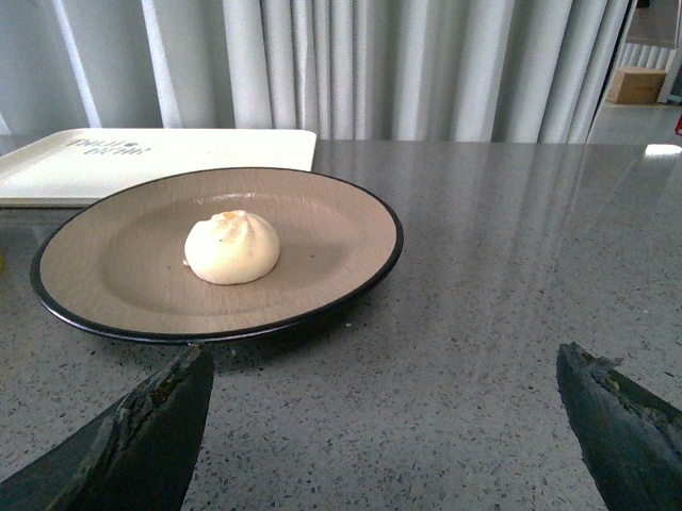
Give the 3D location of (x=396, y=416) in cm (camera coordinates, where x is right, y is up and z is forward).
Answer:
(2.7, -7.7, 20.9)

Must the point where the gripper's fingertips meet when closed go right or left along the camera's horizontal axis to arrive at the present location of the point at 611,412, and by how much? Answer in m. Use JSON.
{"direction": "right", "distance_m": 0.044}

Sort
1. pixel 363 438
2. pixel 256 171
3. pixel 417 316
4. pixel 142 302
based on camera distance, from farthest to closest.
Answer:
pixel 256 171 > pixel 417 316 > pixel 142 302 > pixel 363 438

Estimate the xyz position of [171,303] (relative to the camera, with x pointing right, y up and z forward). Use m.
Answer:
(-0.103, -0.026, 0.255)

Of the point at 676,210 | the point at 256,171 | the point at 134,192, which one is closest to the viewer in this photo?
the point at 134,192

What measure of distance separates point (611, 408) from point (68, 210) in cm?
48.0

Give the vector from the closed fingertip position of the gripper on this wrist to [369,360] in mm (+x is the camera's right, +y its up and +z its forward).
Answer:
(8, -35, 142)

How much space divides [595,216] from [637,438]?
16.38 inches

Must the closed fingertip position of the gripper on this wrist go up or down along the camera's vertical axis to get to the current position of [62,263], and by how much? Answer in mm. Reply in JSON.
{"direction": "up", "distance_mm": 21}

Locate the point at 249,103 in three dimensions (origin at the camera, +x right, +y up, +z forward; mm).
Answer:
(-139, 238, 642)

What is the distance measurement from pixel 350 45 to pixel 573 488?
0.576 metres

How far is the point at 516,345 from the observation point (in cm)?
25.6

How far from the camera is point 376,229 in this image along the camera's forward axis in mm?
292

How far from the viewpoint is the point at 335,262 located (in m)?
0.280

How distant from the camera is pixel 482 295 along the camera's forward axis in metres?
0.303

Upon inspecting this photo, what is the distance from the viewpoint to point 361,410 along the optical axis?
0.212 m

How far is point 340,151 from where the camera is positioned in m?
0.609

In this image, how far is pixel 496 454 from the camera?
192 mm

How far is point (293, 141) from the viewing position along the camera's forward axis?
0.612 meters

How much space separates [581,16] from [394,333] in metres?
0.556

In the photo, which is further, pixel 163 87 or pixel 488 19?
pixel 163 87

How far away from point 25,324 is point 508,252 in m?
0.359

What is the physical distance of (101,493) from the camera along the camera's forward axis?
0.211 feet

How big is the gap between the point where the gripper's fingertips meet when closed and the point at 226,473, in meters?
0.122

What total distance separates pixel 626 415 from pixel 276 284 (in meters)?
0.220

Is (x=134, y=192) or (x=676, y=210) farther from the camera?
(x=676, y=210)
